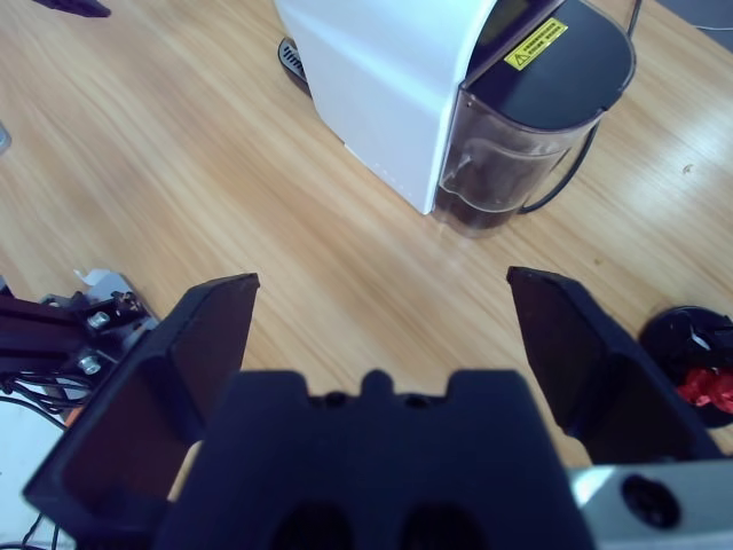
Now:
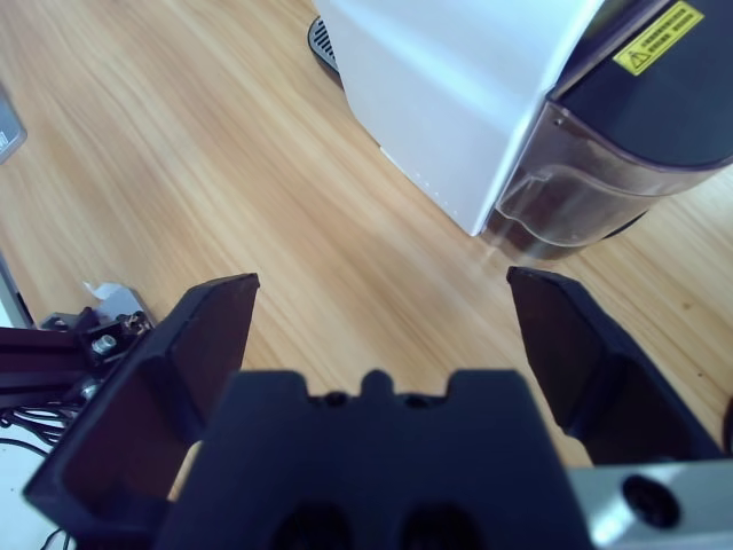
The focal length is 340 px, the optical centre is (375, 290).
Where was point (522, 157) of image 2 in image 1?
[451, 137]
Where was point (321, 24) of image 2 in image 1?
[289, 42]
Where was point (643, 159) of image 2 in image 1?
[531, 127]
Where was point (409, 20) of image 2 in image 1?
[362, 35]
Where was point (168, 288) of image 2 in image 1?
[156, 272]
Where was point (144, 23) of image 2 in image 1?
[125, 39]
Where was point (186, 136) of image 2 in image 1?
[168, 138]
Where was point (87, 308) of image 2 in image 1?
[78, 293]
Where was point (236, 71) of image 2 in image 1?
[213, 82]
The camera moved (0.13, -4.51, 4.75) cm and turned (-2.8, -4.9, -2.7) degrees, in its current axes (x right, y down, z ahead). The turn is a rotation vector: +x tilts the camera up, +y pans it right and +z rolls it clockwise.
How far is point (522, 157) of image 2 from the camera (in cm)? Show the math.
In image 1: (451, 137)
Lens distortion: small
Without the rotation = (451, 137) rotated by (2.8, 4.9, 2.7) degrees = (492, 117)
Disparity in y = 117 − 157 = -40 px
Pixels from centre = 117 − 290 = -173 px
Depth = (focal length × move down − pixels from centre × move ahead) / disparity = (340 × (-4.51) − (-173) × 4.75) / (-40) = (-1533.4 − (-821.75)) / (-40) = -711.65 / (-40) = 17.8 cm
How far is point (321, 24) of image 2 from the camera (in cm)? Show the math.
In image 1: (289, 42)
Lens distortion: small
Without the rotation = (289, 42) rotated by (2.8, 4.9, 2.7) degrees = (329, 17)
Disparity in x = 329 − 321 = 8 px, too small to triangulate
Estimated depth ≈ 34.1 cm
